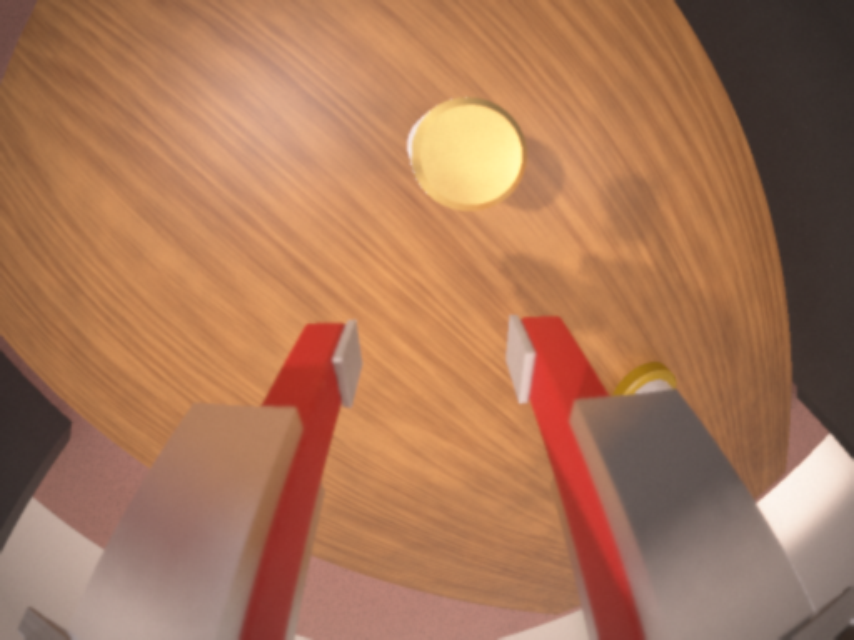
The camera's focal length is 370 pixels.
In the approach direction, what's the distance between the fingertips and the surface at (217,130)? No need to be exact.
~0.20 m.
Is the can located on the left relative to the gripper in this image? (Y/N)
N.
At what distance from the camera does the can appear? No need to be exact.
~0.15 m.
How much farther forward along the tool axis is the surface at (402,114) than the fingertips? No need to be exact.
~0.20 m.
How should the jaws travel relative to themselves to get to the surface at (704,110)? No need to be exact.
Right 0.27 m / up 0.12 m / forward 0.22 m.
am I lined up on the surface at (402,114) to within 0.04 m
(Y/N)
N.
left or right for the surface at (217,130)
Left.
